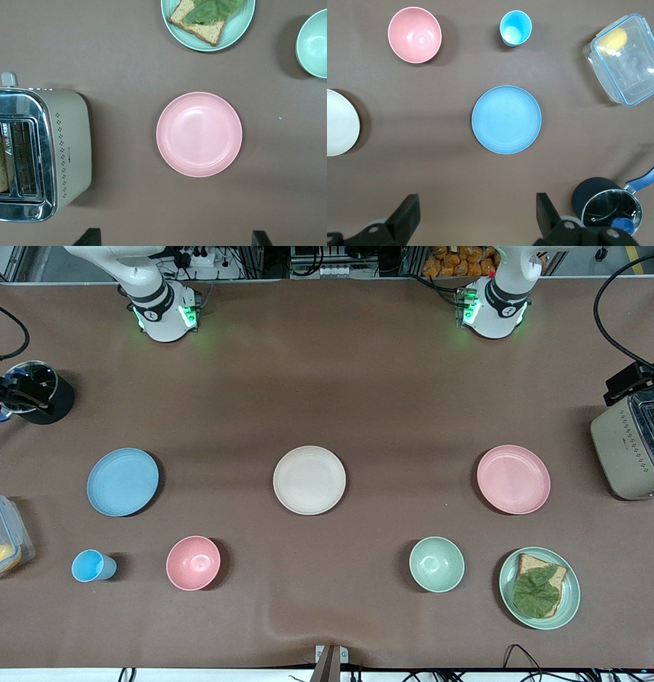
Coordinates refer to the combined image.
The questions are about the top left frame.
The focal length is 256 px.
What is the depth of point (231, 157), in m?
0.607
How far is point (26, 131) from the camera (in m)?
0.459
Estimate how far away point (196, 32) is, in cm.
54.5
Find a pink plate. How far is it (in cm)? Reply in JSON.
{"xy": [199, 134], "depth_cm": 61.2}
